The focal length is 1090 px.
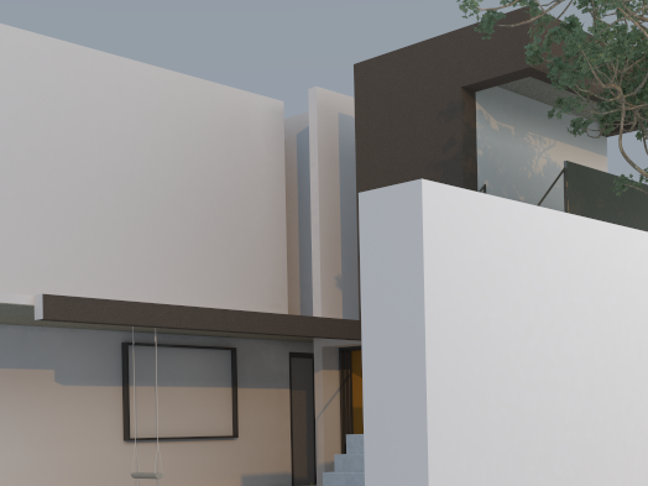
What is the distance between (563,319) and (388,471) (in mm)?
1839

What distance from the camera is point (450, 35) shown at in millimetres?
14385

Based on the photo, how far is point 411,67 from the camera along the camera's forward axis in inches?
581

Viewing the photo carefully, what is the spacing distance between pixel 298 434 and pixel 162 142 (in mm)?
4765

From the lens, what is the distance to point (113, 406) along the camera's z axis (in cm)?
1385

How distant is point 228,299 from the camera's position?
15.6 m

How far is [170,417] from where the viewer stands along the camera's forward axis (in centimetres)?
1449

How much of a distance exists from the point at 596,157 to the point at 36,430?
8.96 metres

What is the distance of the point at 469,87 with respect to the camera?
14.2 m

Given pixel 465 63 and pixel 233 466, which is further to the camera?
pixel 233 466

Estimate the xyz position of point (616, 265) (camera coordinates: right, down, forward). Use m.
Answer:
(2.13, 0.17, 8.16)

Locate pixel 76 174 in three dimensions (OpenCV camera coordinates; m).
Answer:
(-3.14, -0.86, 13.97)

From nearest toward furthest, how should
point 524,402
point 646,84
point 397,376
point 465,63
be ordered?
point 397,376 < point 524,402 < point 646,84 < point 465,63

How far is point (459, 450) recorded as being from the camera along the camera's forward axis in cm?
649

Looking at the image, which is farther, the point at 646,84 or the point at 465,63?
the point at 465,63

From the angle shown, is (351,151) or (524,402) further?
(351,151)

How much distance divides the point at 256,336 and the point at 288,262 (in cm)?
226

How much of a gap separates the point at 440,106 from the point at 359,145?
4.52ft

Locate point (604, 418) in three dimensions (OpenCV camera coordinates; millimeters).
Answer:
(1995, 1246, 7794)

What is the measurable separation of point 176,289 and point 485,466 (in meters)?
8.81

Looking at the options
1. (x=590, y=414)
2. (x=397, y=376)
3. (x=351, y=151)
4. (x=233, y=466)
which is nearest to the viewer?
(x=397, y=376)

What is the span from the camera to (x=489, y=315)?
689 centimetres

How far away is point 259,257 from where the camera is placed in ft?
53.1
